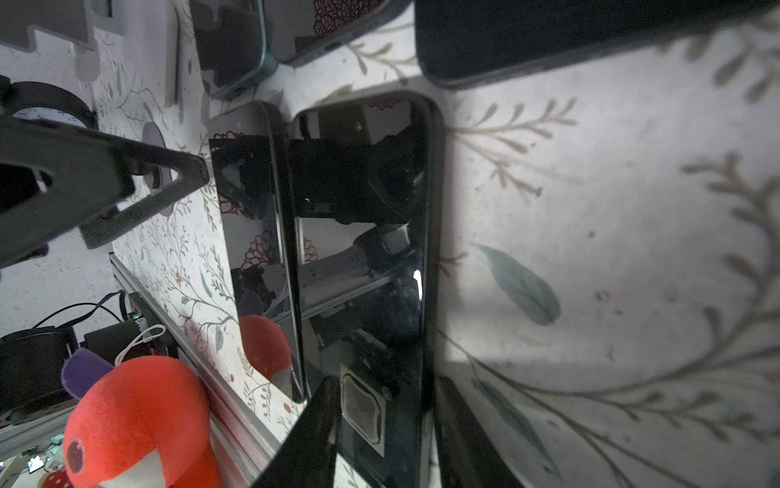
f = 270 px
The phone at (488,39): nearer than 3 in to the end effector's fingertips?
no
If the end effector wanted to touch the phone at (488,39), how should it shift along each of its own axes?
1.0 in right, 3.8 in up and 0.5 in forward
